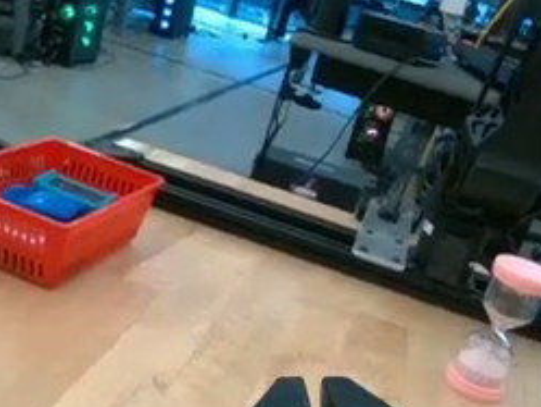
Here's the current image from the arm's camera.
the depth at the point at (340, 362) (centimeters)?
49.5 centimeters
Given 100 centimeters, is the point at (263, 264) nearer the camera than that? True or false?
true
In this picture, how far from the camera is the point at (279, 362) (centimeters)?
47.3 centimeters
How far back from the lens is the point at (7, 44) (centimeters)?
451.6 centimeters
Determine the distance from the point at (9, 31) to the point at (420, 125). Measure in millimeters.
4045 millimeters
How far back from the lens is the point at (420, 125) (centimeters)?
105.0 centimeters
